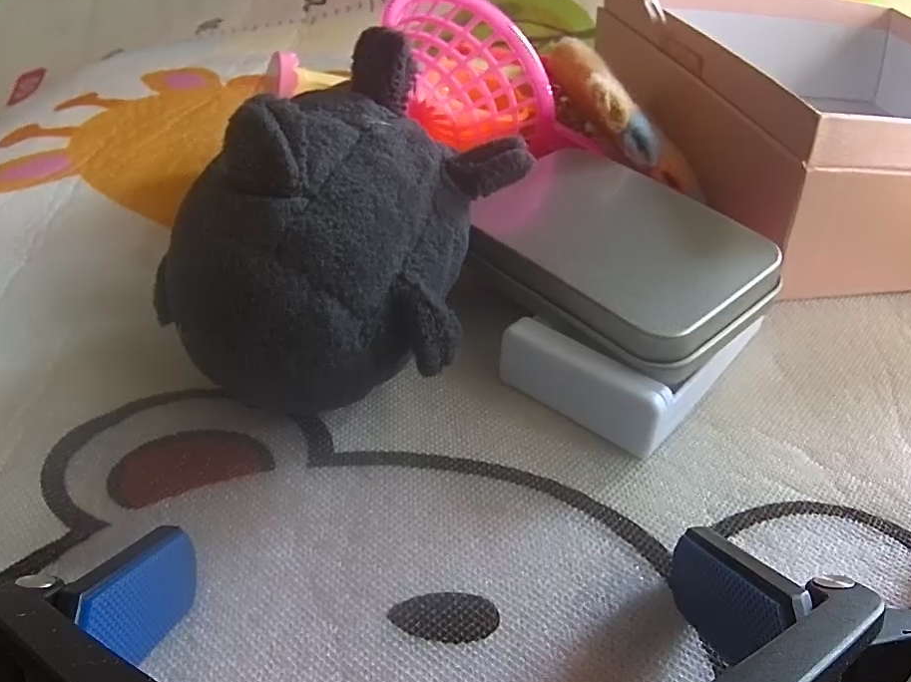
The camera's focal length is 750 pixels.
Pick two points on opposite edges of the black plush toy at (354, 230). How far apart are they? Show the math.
Real span ≈ 6.7 cm
Edges: (203, 170), (459, 272)
Span in pixels = √((459 − 203)² + (272 − 170)²) = 276 px
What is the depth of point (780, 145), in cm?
21.4
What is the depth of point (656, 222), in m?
0.203
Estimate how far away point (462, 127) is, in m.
0.244
